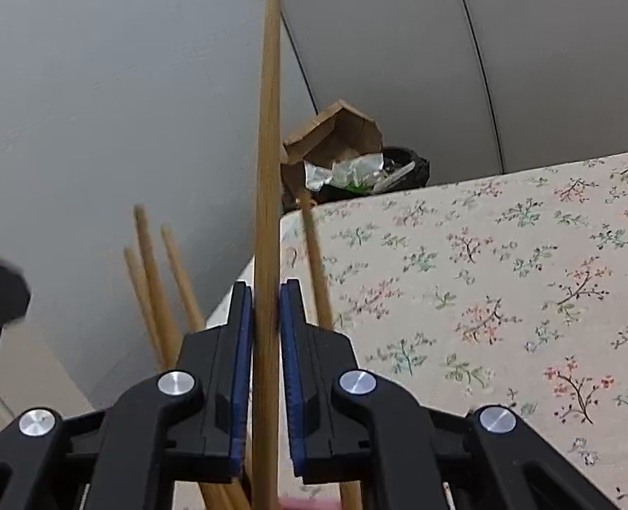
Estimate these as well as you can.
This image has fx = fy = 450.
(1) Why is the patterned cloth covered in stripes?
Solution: It isn't striped; it has a floral print.
(2) 0.1 m — is the spot at <26, 384> closer than that to the camera? Yes or no?
Solution: No.
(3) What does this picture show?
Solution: A black two-fingered gripper is closed around a thin wooden stick, with a flower-patterned surface behind it.
(4) Say the depth of the table near <531, 258>. Reply in plain English.
Solution: About 0.400 m.
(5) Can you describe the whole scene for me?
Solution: In the foreground, a black gripper with blue-edged fingers holds an upright wooden stick, and more sticks stand nearby. Behind it is a pale surface with a pattern of small flowers and branches, with a brown open container and a dark bag or bin at its far corner. Plain grey walls or panels fill the background.
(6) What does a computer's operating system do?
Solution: It manages the hardware and lets other programs run.
